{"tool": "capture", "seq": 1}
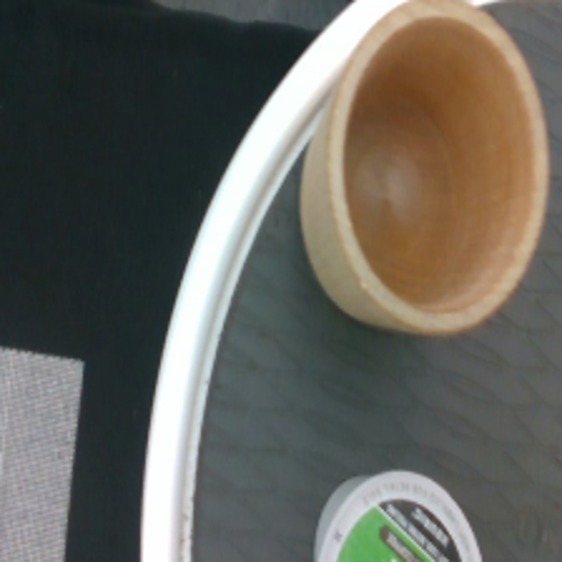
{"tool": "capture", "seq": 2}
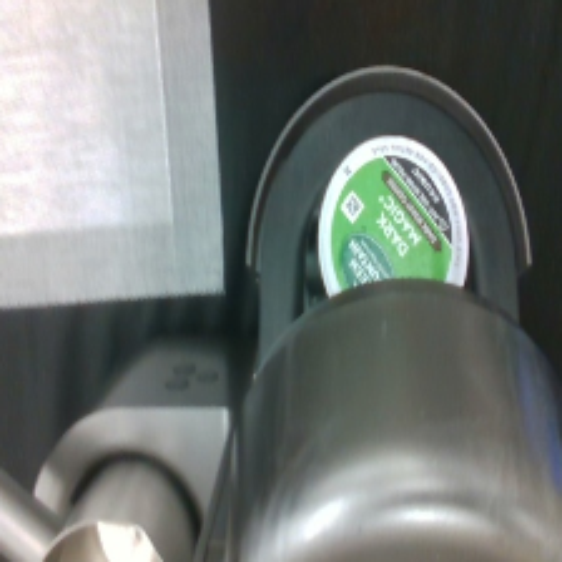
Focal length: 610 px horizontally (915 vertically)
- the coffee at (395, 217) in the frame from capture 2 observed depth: 8.3 inches
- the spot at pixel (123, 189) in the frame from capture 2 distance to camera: 20.1 inches
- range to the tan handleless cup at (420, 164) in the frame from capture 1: 8.5 inches
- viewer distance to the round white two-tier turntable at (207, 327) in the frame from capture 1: 8.6 inches
